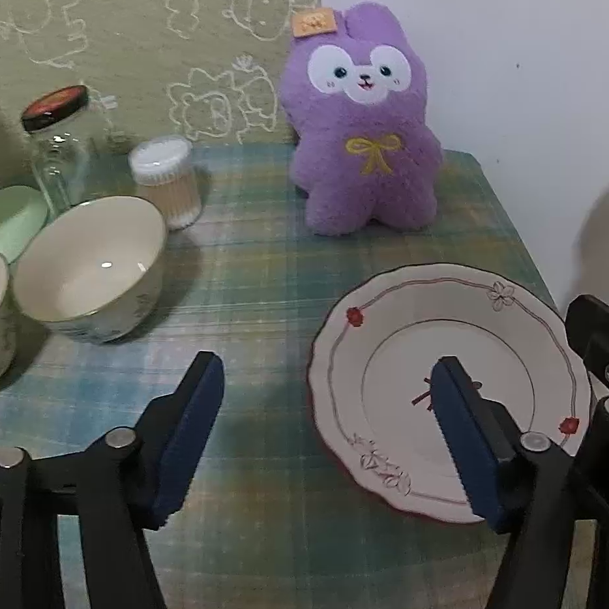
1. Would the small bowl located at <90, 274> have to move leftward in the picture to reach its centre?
No.
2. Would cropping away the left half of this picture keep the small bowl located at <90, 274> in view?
No.
